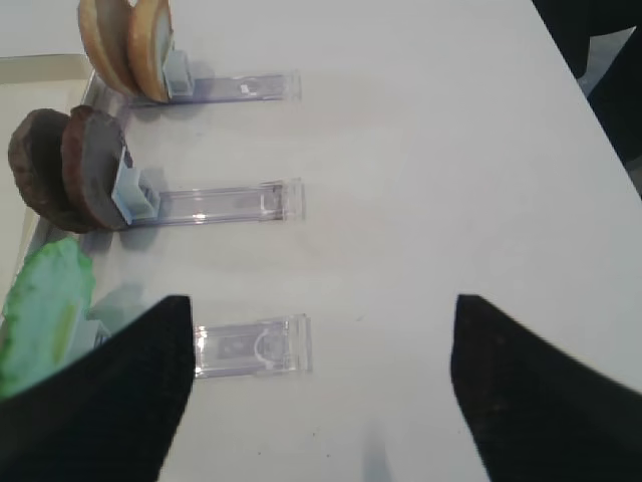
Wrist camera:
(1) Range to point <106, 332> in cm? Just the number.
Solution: 31.4
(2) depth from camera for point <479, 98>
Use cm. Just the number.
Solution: 47.3
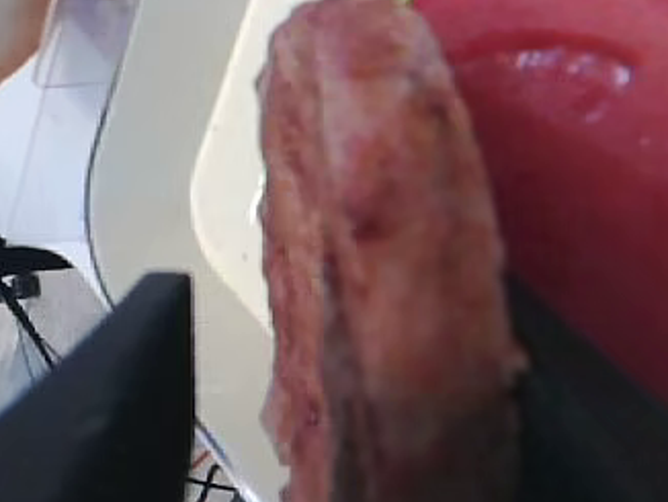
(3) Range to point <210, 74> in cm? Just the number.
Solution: 23.6
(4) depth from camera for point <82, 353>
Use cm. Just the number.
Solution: 9.8
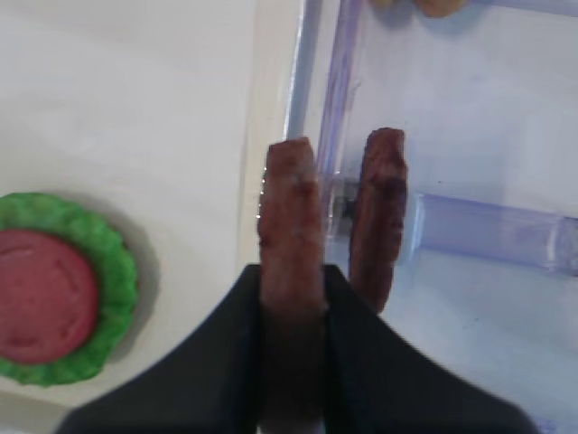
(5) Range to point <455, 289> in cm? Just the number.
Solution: 26.6
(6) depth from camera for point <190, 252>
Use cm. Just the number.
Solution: 27.6
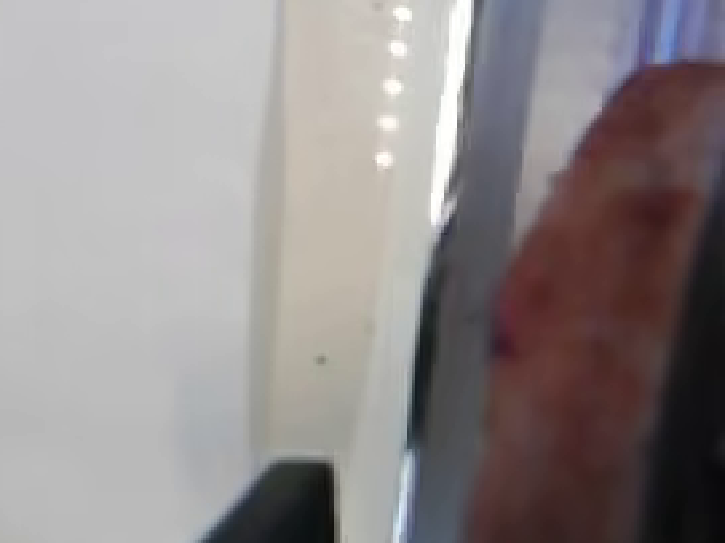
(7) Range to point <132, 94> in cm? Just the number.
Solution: 17.9
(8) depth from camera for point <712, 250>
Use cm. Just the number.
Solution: 10.5
